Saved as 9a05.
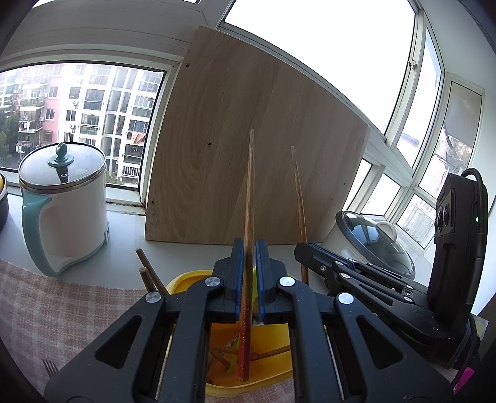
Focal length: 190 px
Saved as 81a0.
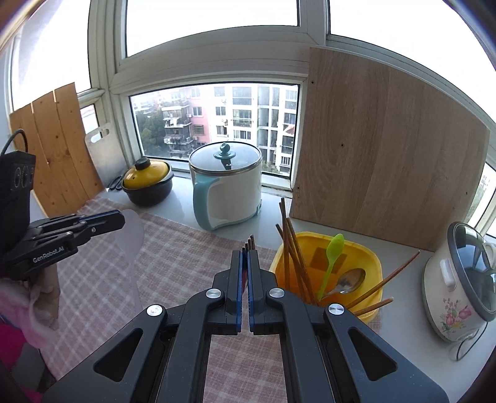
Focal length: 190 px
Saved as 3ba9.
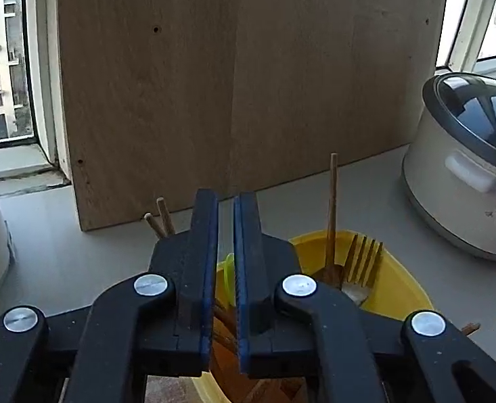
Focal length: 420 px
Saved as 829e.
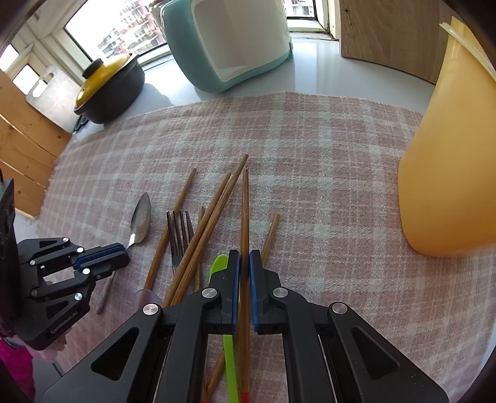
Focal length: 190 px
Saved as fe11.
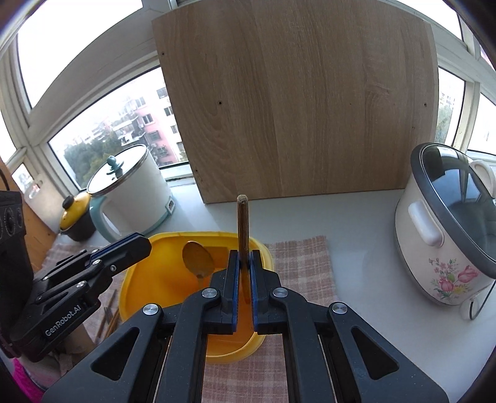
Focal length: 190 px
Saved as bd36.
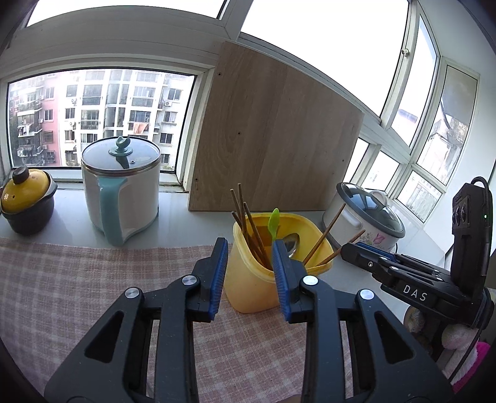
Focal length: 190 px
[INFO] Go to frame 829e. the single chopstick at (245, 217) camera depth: 5.5 inches
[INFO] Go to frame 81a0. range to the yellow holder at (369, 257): 8.5 inches
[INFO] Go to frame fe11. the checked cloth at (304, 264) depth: 10.9 inches
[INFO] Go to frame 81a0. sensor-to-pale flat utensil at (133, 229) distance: 7.0 inches
